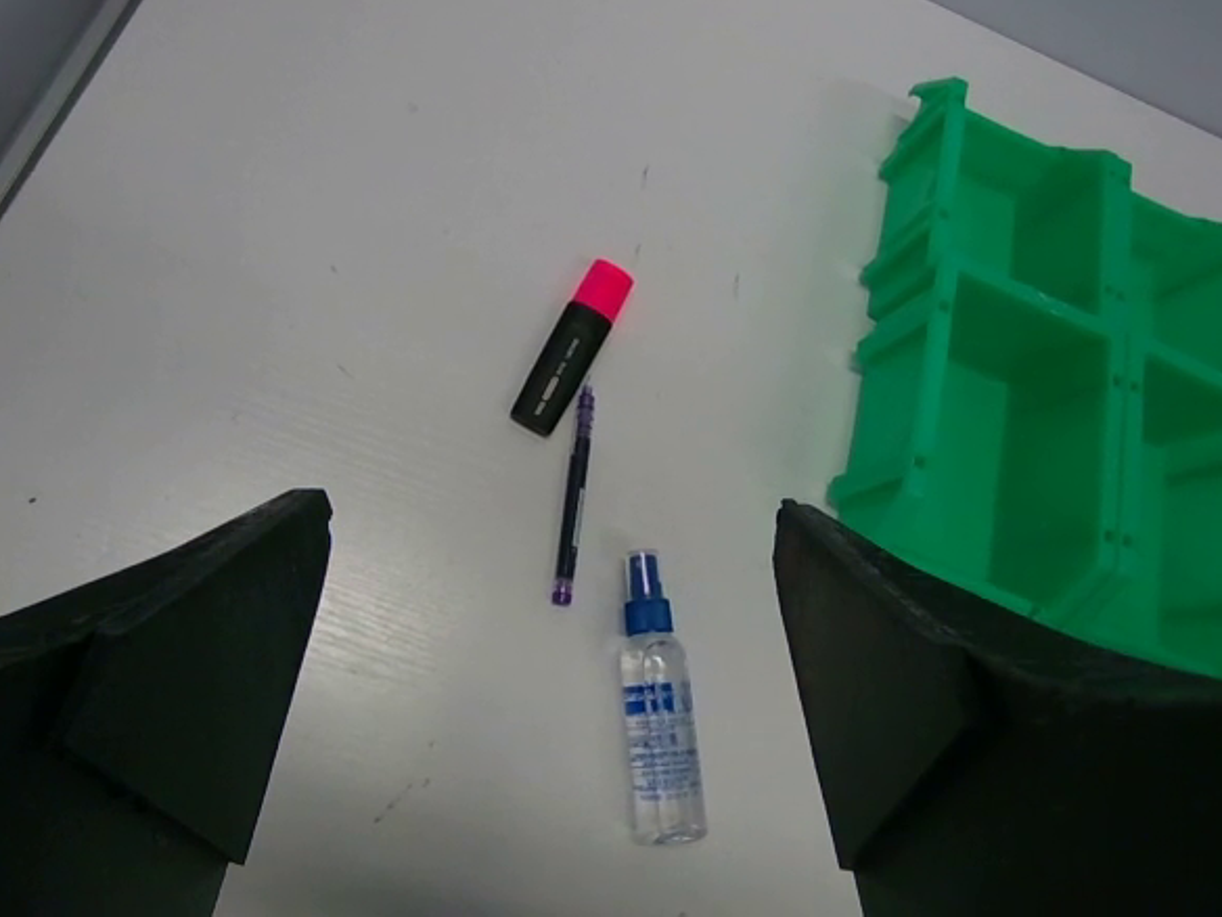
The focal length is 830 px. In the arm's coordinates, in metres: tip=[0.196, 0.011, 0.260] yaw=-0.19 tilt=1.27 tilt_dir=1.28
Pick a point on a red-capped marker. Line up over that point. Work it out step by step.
Red-capped marker: at (572, 346)
Where the gripper would land: (411, 649)
Error right in the image ≈ 0.069 m
Error up in the image ≈ 0.153 m
Image right, in the arm's axes = (cos(yaw), sin(yaw)) = (cos(-0.19), sin(-0.19)) = (0.982, -0.189)
Image up, in the arm's axes = (-sin(yaw), cos(yaw)) = (0.189, 0.982)
Move = error right · image right + error up · image up = 0.069 · (0.982, -0.189) + 0.153 · (0.189, 0.982) = (0.097, 0.137) m
Goal = tip + move = (0.196, 0.011) + (0.097, 0.137) = (0.293, 0.148) m
Distance to move = √(0.097² + 0.137²) = 0.168 m
Lined up before moving (within 0.02 m)? 0.168 ≥ 0.02, so no
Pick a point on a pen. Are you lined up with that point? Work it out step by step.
Pen: at (568, 551)
Where the gripper would land: (411, 649)
Error right in the image ≈ 0.072 m
Error up in the image ≈ 0.048 m
Image right, in the arm's axes = (cos(yaw), sin(yaw)) = (cos(-0.19), sin(-0.19)) = (0.982, -0.189)
Image up, in the arm's axes = (-sin(yaw), cos(yaw)) = (0.189, 0.982)
Move = error right · image right + error up · image up = 0.072 · (0.982, -0.189) + 0.048 · (0.189, 0.982) = (0.080, 0.034) m
Goal = tip + move = (0.196, 0.011) + (0.080, 0.034) = (0.276, 0.045) m
Distance to move = √(0.080² + 0.034²) = 0.087 m
Lined up (within 0.02 m)? 0.087 ≥ 0.02, so no
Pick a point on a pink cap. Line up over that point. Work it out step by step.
Pink cap: at (605, 289)
Where the gripper would land: (411, 649)
Error right in the image ≈ 0.087 m
Error up in the image ≈ 0.188 m
Image right, in the arm's axes = (cos(yaw), sin(yaw)) = (cos(-0.19), sin(-0.19)) = (0.982, -0.189)
Image up, in the arm's axes = (-sin(yaw), cos(yaw)) = (0.189, 0.982)
Move = error right · image right + error up · image up = 0.087 · (0.982, -0.189) + 0.188 · (0.189, 0.982) = (0.121, 0.168) m
Goal = tip + move = (0.196, 0.011) + (0.121, 0.168) = (0.317, 0.179) m
Distance to move = √(0.121² + 0.168²) = 0.207 m
Lined up before moving (within 0.02 m)? 0.207 ≥ 0.02, so no
